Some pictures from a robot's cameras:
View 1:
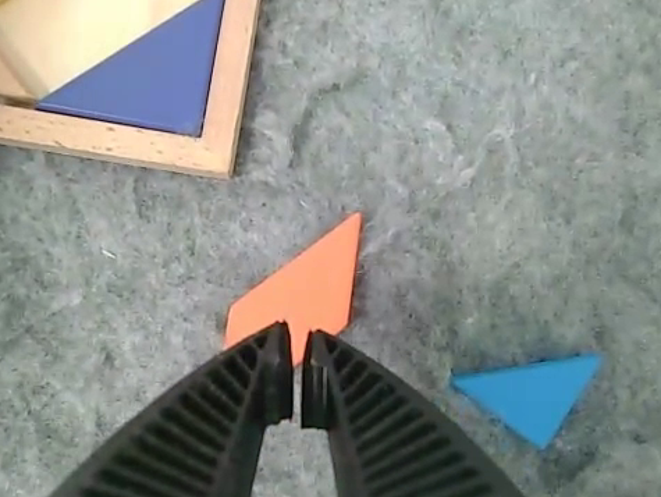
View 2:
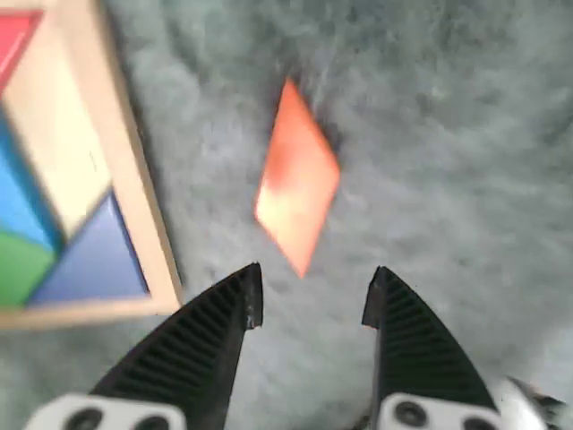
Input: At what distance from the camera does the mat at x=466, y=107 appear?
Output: 14cm
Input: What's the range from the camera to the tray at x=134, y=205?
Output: 14cm
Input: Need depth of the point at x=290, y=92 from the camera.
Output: 12cm
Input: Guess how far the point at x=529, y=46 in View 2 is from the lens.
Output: 13cm
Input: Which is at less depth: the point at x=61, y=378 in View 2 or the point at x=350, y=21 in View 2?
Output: the point at x=350, y=21 in View 2
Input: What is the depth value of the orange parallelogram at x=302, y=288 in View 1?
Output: 19cm
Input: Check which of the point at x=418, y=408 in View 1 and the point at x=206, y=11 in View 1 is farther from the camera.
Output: the point at x=206, y=11 in View 1
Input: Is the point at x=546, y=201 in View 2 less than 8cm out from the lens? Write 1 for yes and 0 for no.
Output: 0
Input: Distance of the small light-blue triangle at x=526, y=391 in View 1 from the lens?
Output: 19cm
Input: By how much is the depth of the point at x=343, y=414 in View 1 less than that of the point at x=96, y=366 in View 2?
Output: 9cm
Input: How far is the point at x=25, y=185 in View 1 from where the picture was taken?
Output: 19cm
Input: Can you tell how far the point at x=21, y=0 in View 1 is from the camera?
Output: 19cm
